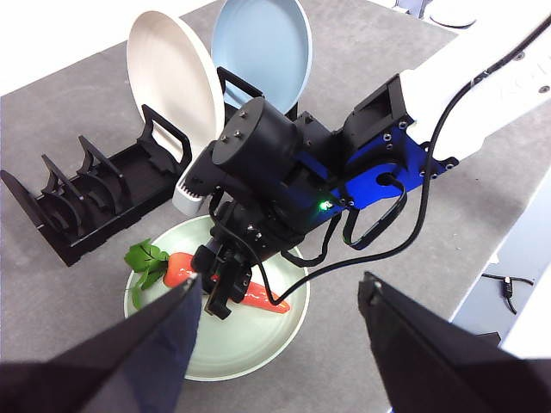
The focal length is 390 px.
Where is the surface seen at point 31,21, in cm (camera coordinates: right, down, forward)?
(-44.1, -32.7, 68.8)

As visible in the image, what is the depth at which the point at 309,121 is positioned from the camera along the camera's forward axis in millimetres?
295

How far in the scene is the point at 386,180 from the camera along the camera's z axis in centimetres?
30.0

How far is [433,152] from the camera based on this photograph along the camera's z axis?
0.267 m

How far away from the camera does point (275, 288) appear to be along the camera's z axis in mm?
451

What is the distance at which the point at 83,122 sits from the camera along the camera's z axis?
2.191ft

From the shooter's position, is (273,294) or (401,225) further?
(401,225)

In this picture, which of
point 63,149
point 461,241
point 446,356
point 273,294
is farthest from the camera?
point 63,149

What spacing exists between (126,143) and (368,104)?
469 millimetres

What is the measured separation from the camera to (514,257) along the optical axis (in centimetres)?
134.9

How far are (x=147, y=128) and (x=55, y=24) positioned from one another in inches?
13.17

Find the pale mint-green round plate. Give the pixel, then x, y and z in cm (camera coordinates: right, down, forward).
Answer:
[249, 343], at (-3.5, 14.4, 41.3)

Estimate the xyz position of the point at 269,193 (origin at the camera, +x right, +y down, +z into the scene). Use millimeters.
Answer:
(-9, -11, 300)

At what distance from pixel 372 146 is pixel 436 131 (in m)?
0.043

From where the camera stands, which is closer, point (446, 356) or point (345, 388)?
point (446, 356)

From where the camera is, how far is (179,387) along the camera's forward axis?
11.1cm

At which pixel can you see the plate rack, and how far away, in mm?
(86,206), 497 mm

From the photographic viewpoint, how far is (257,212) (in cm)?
32.6

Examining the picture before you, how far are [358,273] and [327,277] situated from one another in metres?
0.039

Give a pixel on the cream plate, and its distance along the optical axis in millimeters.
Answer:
[169,74], 533 millimeters
